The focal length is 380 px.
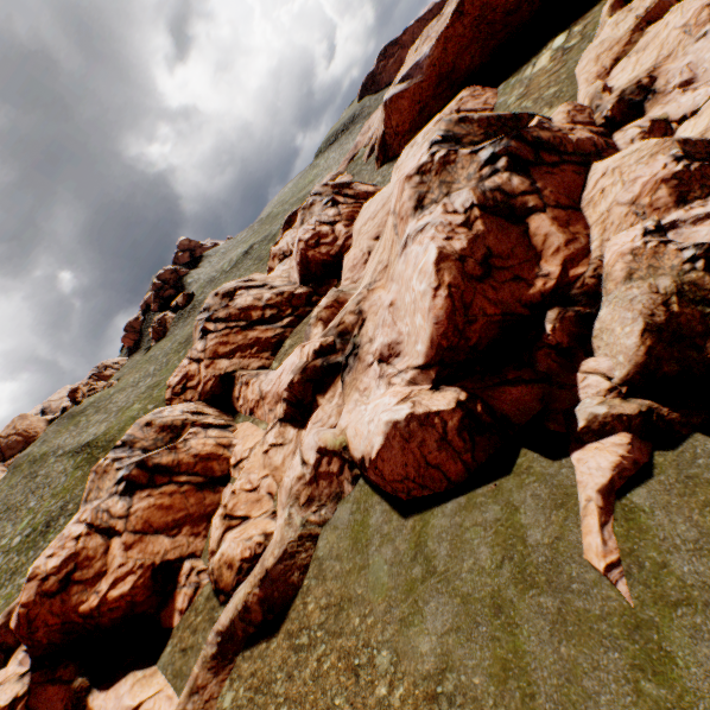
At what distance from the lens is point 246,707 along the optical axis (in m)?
13.8

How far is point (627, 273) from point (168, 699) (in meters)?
24.4

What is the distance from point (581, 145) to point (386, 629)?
67.0 feet

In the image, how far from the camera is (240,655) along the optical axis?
50.6 feet

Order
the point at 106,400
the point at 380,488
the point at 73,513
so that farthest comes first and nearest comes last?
the point at 106,400 > the point at 73,513 > the point at 380,488

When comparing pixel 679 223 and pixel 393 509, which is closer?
pixel 679 223

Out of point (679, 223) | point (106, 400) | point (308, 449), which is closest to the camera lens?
point (679, 223)

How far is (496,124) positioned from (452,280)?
37.5 feet

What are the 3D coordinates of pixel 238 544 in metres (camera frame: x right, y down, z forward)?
(-5.64, 9.17, 18.41)

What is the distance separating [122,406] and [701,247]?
6450cm

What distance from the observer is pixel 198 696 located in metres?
15.1

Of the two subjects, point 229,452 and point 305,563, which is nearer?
point 305,563

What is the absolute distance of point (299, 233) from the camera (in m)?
37.3

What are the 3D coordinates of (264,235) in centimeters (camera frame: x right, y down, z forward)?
(-1729, -2274, 7334)

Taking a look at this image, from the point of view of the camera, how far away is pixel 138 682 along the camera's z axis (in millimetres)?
17754

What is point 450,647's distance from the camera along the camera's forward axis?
1030 cm

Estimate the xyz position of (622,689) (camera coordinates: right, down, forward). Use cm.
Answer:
(554, 691, 763)

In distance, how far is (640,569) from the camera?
851 centimetres

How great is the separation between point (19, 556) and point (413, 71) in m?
67.7

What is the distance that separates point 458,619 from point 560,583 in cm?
307

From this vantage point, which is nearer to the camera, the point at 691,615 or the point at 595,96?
the point at 691,615

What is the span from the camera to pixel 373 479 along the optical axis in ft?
50.8

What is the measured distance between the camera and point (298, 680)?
12.9 m
